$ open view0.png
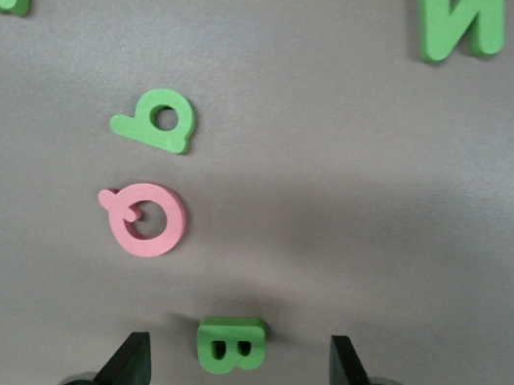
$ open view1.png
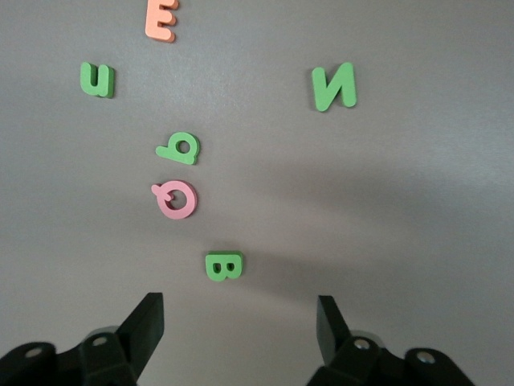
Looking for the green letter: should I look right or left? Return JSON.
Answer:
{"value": "right"}
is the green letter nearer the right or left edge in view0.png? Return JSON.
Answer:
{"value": "right"}
